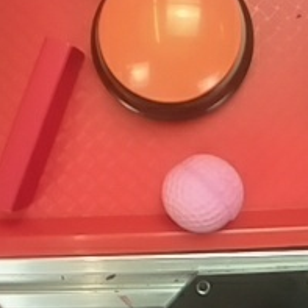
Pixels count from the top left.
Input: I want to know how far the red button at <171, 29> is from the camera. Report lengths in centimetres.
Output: 25.5 cm
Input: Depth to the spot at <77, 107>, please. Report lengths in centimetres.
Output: 29.5 cm
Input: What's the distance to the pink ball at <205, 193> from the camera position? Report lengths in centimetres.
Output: 26.2 cm
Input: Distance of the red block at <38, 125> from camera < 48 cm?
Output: yes
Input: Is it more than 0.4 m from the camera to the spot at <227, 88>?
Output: no
